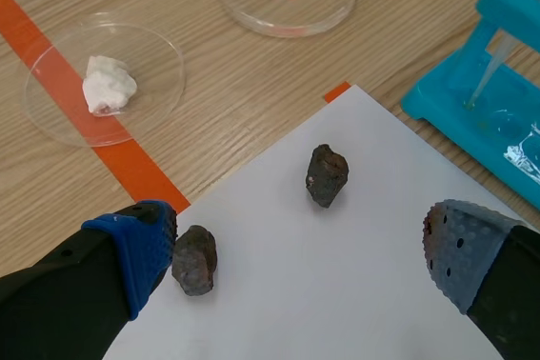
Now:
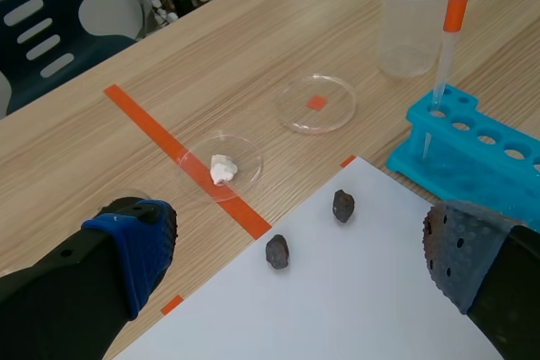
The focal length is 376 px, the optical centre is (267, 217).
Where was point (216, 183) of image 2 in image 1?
[94, 110]
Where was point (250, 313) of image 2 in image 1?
out of view
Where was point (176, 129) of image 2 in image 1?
[36, 3]
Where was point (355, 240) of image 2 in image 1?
[343, 242]
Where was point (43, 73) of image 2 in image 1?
out of view
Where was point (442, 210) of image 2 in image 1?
on the gripper
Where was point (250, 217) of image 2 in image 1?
[150, 182]
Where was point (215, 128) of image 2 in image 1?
[108, 9]
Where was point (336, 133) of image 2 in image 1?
[320, 41]
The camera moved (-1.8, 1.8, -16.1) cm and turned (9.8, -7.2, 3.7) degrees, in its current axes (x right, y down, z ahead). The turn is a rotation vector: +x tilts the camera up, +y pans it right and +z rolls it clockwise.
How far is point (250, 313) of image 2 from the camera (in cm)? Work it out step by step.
Match in image 1: out of view, so can't triangulate
Depth by eye ≈ 30.1 cm
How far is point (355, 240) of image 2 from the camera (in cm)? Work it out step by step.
Match in image 1: (343, 242)
Lens distortion: small
Without the rotation = (343, 242) rotated by (-9.8, 7.2, -3.7) degrees = (400, 303)
Shift in y = 303 - 240 = 63 px
Pixels from centre = 303 - 217 = 86 px
Depth = (focal length × move down - pixels from centre × move ahead) / shift = (376 × 1.8 - 86 × (-16.1)) / 63 = (676.8 - (-1384.6)) / 63 = 2061.4 / 63 = 32.7 cm
